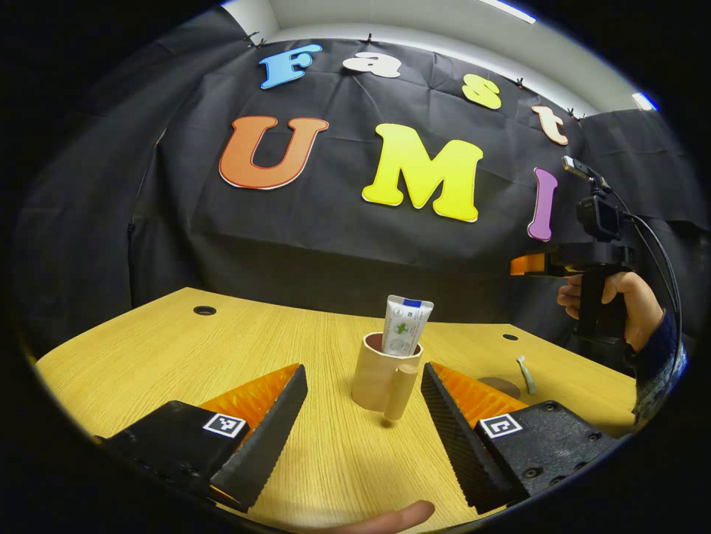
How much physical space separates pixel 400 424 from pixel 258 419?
20.2 centimetres

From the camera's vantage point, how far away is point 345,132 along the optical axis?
22.81 inches

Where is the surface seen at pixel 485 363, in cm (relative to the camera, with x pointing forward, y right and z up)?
(38.7, 25.9, -22.1)

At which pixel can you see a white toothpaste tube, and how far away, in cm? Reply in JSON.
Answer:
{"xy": [405, 326], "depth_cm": 23.2}

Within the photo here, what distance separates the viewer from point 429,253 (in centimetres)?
62.1

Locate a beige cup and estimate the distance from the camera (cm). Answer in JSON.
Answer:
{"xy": [383, 382], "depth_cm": 23.5}

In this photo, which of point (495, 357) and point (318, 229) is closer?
point (495, 357)

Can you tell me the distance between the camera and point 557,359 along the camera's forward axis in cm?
40.1

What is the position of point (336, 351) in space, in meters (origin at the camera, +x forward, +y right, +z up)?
(0.391, -0.035, -0.169)

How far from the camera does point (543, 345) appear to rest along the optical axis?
1.643ft

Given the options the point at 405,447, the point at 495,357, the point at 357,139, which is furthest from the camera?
the point at 357,139

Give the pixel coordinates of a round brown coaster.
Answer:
(499,386)

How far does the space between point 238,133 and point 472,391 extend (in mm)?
799

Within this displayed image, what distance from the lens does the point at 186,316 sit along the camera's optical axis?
373mm

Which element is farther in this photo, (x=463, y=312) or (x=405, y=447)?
(x=463, y=312)

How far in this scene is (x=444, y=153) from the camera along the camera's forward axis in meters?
0.600

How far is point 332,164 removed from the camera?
0.581 meters

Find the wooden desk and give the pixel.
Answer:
[157, 348]

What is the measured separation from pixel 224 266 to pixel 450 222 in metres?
0.634

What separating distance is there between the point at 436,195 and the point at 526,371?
1.808 feet

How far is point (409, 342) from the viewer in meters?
0.237

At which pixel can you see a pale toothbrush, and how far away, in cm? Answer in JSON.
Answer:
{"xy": [526, 374], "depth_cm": 32.8}
